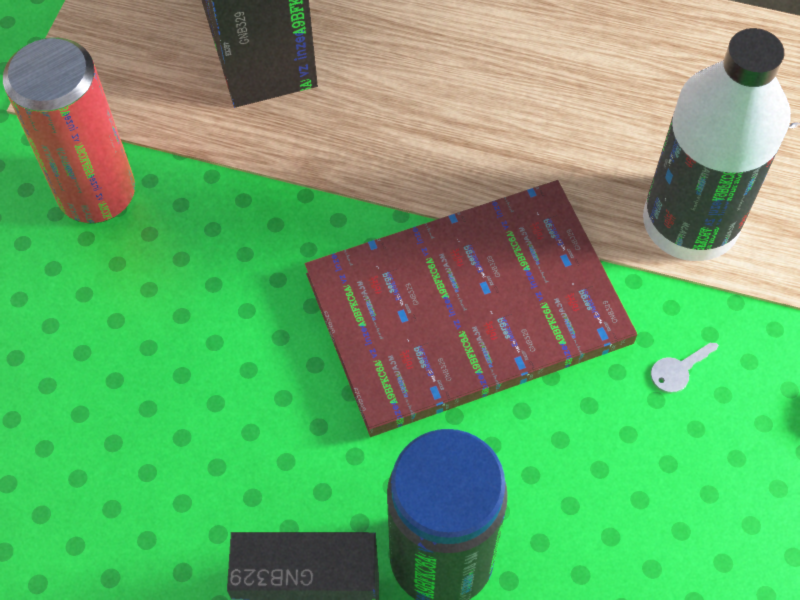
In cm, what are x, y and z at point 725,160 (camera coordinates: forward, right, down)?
(72.6, 18.5, -7.9)

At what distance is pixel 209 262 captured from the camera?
2.735ft

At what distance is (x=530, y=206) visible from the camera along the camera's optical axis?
2.729ft

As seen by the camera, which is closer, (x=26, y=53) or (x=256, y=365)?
(x=26, y=53)

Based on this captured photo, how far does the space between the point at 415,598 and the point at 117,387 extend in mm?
228

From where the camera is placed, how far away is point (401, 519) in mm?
627

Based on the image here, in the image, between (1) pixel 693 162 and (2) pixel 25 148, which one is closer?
(1) pixel 693 162

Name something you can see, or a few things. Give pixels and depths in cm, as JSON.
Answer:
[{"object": "book", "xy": [467, 306], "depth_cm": 79.8}, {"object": "key", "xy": [677, 370], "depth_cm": 79.3}]

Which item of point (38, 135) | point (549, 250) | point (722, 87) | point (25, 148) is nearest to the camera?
point (722, 87)

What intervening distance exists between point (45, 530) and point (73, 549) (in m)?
0.021

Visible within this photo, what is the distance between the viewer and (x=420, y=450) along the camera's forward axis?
631 millimetres

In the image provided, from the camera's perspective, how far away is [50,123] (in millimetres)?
742

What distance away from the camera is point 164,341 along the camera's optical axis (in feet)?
2.649

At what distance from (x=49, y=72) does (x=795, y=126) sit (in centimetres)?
49.4

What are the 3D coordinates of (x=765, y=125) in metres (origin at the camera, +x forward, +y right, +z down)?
(0.712, 0.204, -0.097)

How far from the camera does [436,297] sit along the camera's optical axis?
80.1cm

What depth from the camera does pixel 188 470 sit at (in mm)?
768

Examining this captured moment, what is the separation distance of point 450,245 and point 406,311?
0.055m
